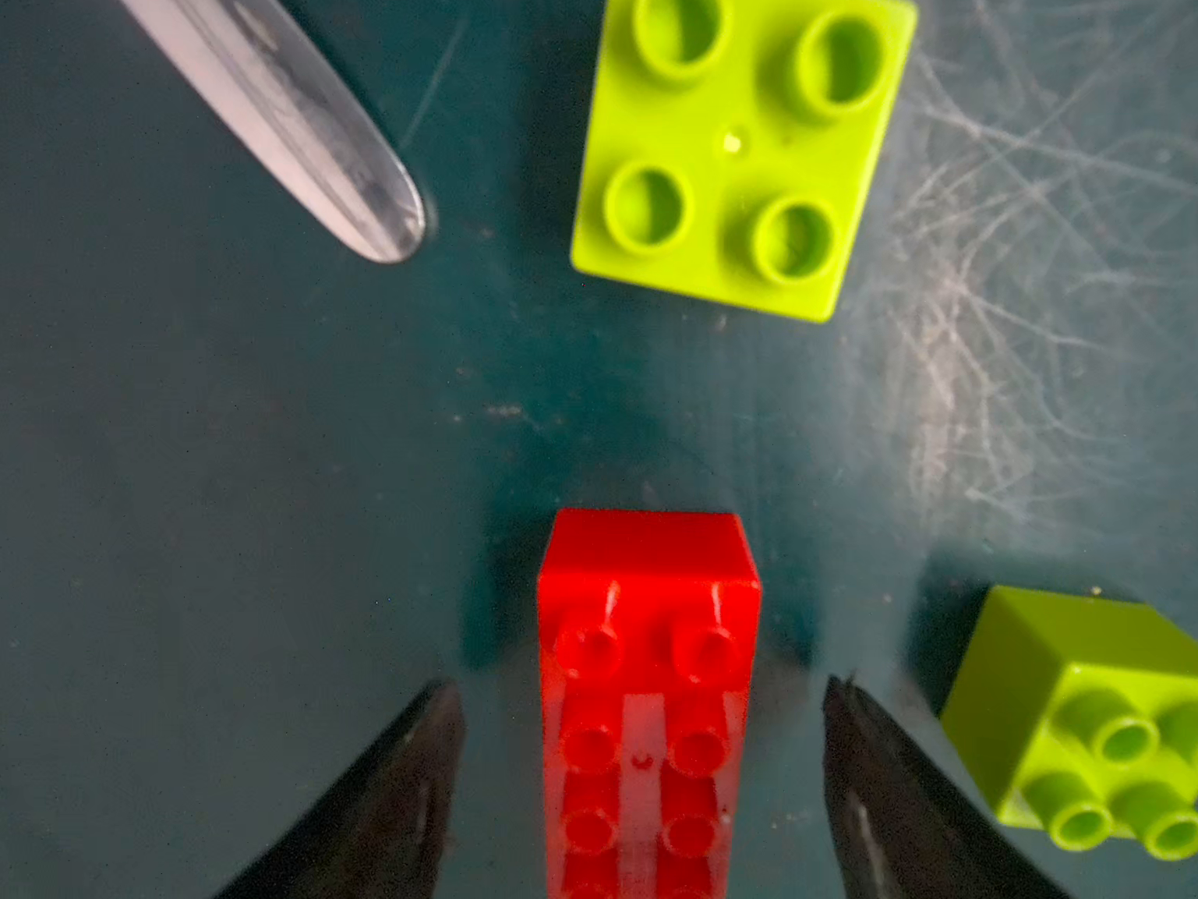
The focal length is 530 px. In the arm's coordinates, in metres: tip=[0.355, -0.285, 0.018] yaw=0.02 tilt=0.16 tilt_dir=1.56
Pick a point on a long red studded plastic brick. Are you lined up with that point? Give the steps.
Long red studded plastic brick: at (646, 716)
Where the gripper would land: (649, 712)
Offset right in the picture ≈ 0.000 m
Offset up in the picture ≈ 0.014 m
Picture right, in the arm's axes = (cos(yaw), sin(yaw)) = (cos(0.02), sin(0.02)) = (1.000, 0.020)
Picture up, in the arm's axes = (-sin(yaw), cos(yaw)) = (-0.020, 1.000)
Move = offset right * picture right + offset up * picture up = 0.000 * (1.000, 0.020) + 0.014 * (-0.020, 1.000) = (0.000, 0.014) m
Target = tip + move = (0.355, -0.285) + (0.000, 0.014) = (0.355, -0.271) m
Distance to move = sqrt(0.000^2 + 0.014^2) = 0.014 m
Lined up (within 0.02 m)? 0.014 < 0.02, so yes
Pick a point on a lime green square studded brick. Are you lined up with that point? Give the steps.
Lime green square studded brick: at (743, 137)
Where the gripper would land: (649, 712)
Offset right in the picture ≈ 0.012 m
Offset up in the picture ≈ 0.087 m
Picture right, in the arm's axes = (cos(yaw), sin(yaw)) = (cos(0.02), sin(0.02)) = (1.000, 0.020)
Picture up, in the arm's axes = (-sin(yaw), cos(yaw)) = (-0.020, 1.000)
Move = offset right * picture right + offset up * picture up = 0.012 * (1.000, 0.020) + 0.087 * (-0.020, 1.000) = (0.010, 0.087) m
Target = tip + move = (0.355, -0.285) + (0.010, 0.087) = (0.365, -0.198) m
Distance to move = sqrt(0.010^2 + 0.087^2) = 0.088 m
Lined up (within 0.02 m)? 0.088 >= 0.02, so no
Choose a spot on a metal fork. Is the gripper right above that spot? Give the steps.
Metal fork: at (266, 100)
Where the gripper would land: (649, 712)
Offset right in the picture ≈ -0.051 m
Offset up in the picture ≈ 0.094 m
Picture right, in the arm's axes = (cos(yaw), sin(yaw)) = (cos(0.02), sin(0.02)) = (1.000, 0.020)
Picture up, in the arm's axes = (-sin(yaw), cos(yaw)) = (-0.020, 1.000)
Move = offset right * picture right + offset up * picture up = -0.051 * (1.000, 0.020) + 0.094 * (-0.020, 1.000) = (-0.053, 0.093) m
Target = tip + move = (0.355, -0.285) + (-0.053, 0.093) = (0.302, -0.192) m
Distance to move = sqrt((-0.053)^2 + 0.093^2) = 0.107 m
Lined up (within 0.02 m)? 0.107 >= 0.02, so no
